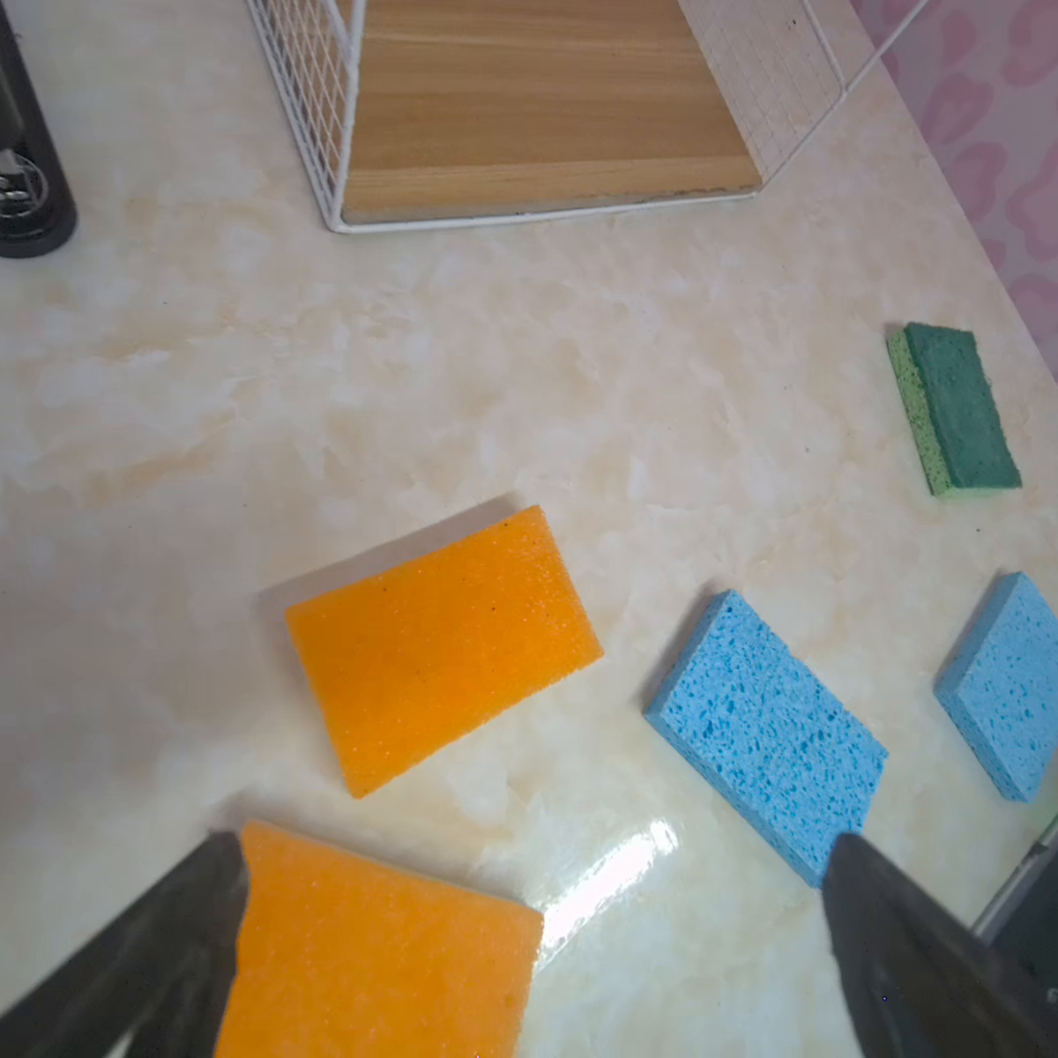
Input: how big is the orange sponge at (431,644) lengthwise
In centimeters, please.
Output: About 11.2 cm.
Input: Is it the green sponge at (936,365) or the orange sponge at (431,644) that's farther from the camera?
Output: The green sponge is further away.
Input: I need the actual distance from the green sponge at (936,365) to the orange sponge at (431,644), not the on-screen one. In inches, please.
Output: It's about 15.8 in.
